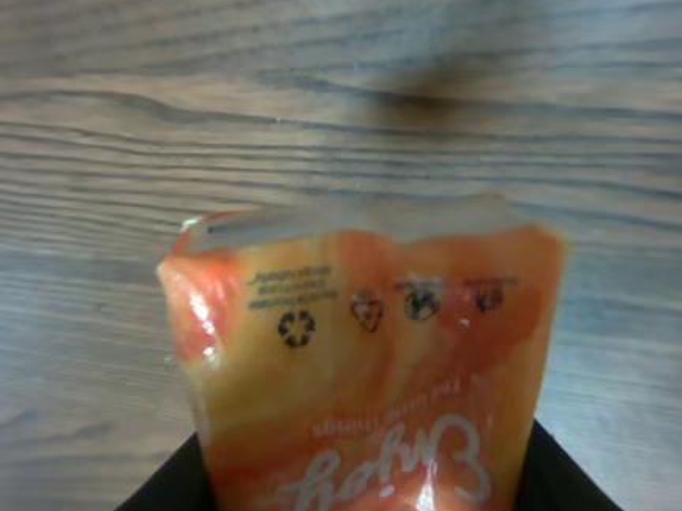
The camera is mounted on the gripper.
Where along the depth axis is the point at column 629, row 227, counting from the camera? About 15.4 centimeters.
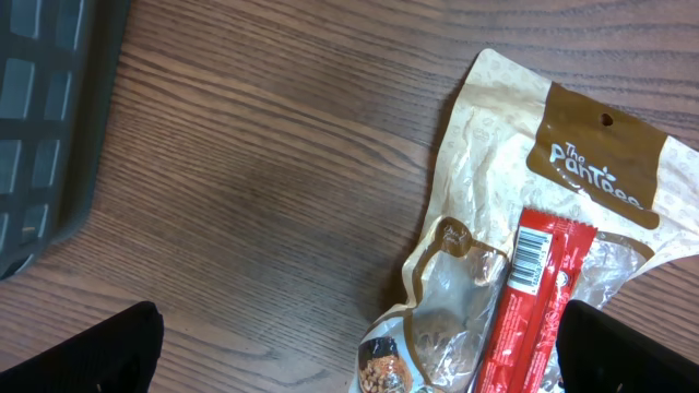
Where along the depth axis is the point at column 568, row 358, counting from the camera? About 8.5 centimeters.
